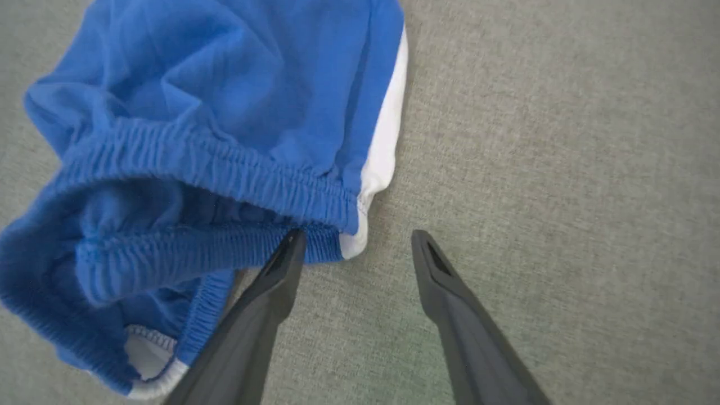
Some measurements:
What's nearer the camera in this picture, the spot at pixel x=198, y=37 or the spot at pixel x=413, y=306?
the spot at pixel x=198, y=37
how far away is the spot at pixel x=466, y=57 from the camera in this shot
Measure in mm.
about 151 mm
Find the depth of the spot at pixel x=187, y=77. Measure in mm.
about 88 mm
